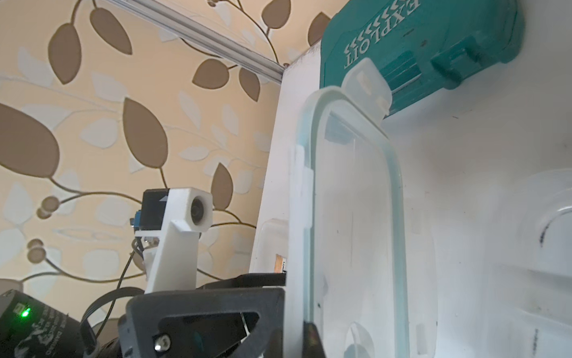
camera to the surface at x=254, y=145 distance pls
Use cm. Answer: 75.2 centimetres
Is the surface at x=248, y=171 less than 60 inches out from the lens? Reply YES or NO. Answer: YES
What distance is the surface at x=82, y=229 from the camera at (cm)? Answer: 55.4 centimetres
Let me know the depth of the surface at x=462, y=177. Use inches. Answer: 10.2 inches
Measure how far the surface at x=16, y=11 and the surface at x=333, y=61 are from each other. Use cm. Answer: 61.3 centimetres
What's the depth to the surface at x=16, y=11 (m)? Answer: 0.531 metres
